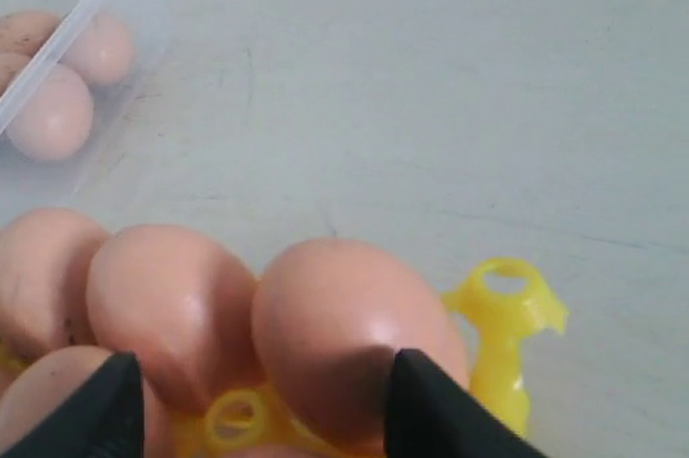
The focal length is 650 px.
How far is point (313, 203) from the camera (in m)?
0.255
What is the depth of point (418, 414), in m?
0.098
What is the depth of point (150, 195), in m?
0.298
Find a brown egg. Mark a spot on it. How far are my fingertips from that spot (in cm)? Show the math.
Where the fingertips would meet: pixel (261, 397), depth ≈ 12.0 cm
Brown egg: pixel (338, 306), depth ≈ 13.1 cm
Ahead = object depth - fingertip depth = 13.1 - 12.0 = 1.1 cm
Right of the fingertips ≈ 1.5 cm
Down from the fingertips ≈ -1.5 cm
Total distance = sqrt(ahead^2 + right^2 + down^2) = sqrt(1.1^2 + 1.5^2 + (-1.5)^2) = 2.4 cm
